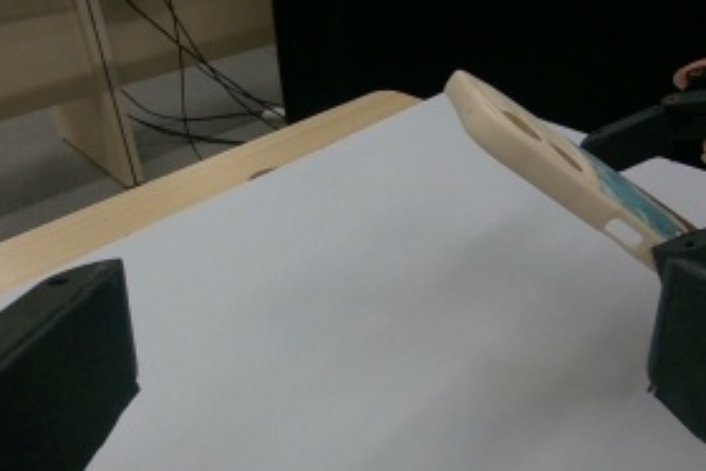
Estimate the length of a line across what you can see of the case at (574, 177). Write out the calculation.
Real size ≈ 10.0 cm
Edges: (446, 87), (662, 240)
Size in pixels = √((662 − 446)² + (240 − 87)²) = 265 px
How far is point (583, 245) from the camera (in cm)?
39.8
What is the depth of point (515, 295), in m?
0.355
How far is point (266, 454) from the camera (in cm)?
26.5
